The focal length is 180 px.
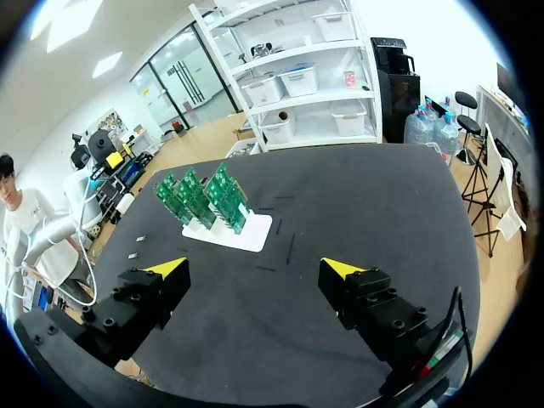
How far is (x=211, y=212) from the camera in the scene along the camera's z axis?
36.1 cm

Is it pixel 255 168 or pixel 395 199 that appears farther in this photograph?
pixel 255 168

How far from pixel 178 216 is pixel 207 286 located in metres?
0.17

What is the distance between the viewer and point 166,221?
0.49 meters

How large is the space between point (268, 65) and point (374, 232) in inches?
74.29

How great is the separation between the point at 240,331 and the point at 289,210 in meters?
0.24

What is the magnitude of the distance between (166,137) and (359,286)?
16.749 ft

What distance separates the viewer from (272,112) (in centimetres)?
161.7

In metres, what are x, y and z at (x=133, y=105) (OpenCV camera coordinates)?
(-3.161, -2.313, 3.218)

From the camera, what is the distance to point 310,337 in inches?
7.24

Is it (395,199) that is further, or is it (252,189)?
(252,189)

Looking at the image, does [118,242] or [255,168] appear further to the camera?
[118,242]

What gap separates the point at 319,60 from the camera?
4.156 feet

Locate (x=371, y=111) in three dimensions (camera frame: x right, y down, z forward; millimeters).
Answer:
(1039, -810, 1304)

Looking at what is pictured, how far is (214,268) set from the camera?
32.3cm

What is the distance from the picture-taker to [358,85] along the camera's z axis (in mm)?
1100

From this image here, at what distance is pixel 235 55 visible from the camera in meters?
2.40
